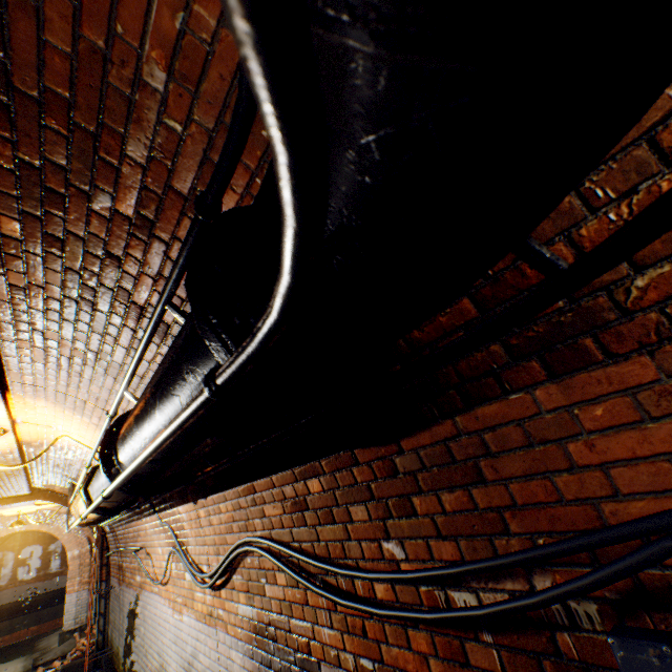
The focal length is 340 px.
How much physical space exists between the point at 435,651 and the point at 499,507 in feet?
2.57

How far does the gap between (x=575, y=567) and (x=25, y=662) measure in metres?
19.0

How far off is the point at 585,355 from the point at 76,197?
2.11 m

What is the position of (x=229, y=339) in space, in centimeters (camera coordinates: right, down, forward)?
(-23, 1, 72)

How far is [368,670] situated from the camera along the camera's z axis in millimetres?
1755

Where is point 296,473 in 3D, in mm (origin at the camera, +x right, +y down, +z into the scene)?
(-253, 880, 2158)

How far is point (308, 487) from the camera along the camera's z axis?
210cm

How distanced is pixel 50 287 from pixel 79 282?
0.23 m

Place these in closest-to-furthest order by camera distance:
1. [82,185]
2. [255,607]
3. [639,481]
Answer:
1. [639,481]
2. [82,185]
3. [255,607]

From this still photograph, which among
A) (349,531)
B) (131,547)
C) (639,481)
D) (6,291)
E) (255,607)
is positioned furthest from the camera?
(131,547)

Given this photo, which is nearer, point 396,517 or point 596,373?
point 596,373

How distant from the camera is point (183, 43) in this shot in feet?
3.38

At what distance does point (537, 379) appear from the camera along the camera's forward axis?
42.6 inches

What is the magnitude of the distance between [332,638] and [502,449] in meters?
1.70

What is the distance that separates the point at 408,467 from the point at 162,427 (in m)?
1.07

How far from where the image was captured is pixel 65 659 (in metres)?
11.0

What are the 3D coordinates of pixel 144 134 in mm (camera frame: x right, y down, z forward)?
(-723, -759, 1269)

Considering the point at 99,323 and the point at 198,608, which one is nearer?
the point at 99,323

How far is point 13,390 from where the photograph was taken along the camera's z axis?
11.2 feet

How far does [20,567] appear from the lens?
22078mm

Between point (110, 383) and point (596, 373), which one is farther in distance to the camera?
point (110, 383)

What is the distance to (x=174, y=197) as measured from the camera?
144 centimetres

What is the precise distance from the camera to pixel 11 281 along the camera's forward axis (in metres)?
2.04
